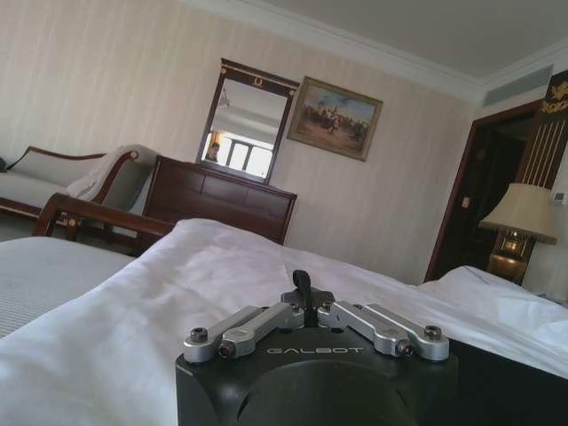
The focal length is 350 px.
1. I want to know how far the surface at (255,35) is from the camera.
323.8cm or so.
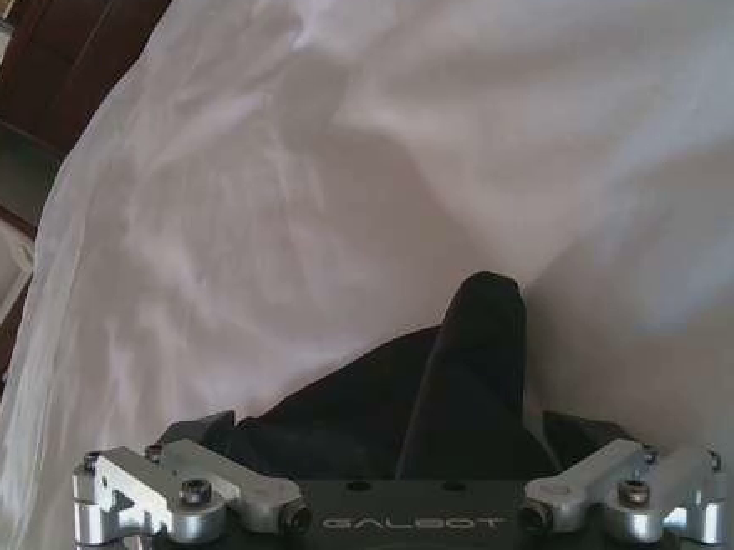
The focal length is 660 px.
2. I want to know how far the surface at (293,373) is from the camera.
29.2cm or so.
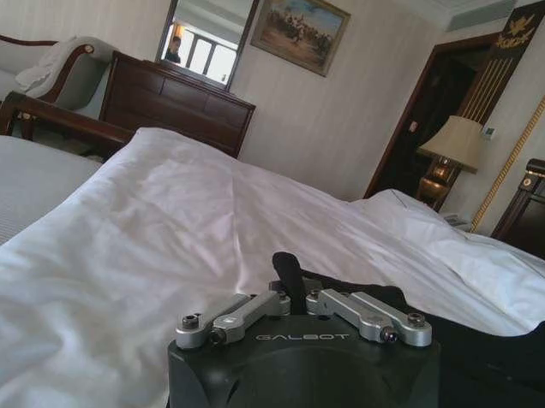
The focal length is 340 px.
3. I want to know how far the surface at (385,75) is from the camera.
348.3cm or so.
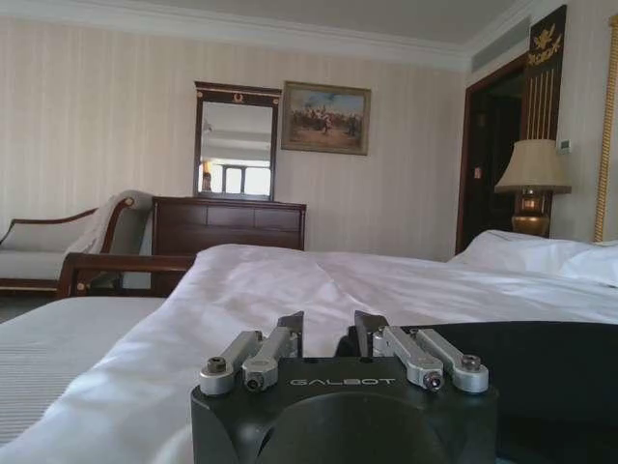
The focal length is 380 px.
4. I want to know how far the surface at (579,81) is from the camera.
236.9cm or so.
